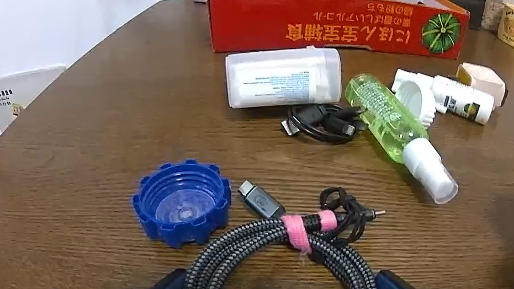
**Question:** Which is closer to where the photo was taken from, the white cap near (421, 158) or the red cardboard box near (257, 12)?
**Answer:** The white cap

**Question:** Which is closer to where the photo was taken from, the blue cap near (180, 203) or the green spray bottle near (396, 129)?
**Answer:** The blue cap

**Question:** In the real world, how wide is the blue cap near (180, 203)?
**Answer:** About 50 mm

